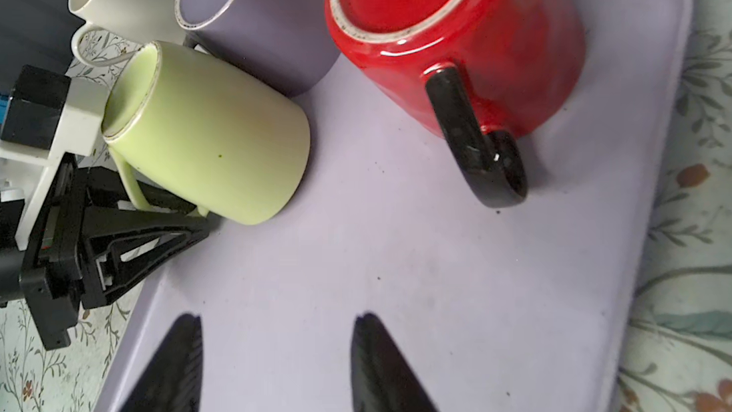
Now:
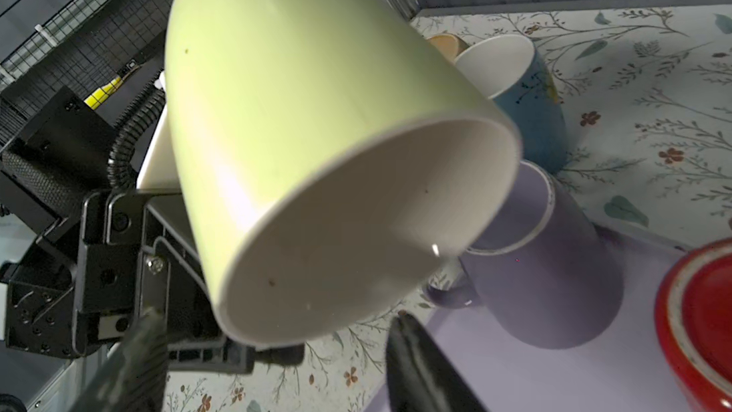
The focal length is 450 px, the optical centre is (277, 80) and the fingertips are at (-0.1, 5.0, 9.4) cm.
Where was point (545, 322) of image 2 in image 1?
[275, 73]
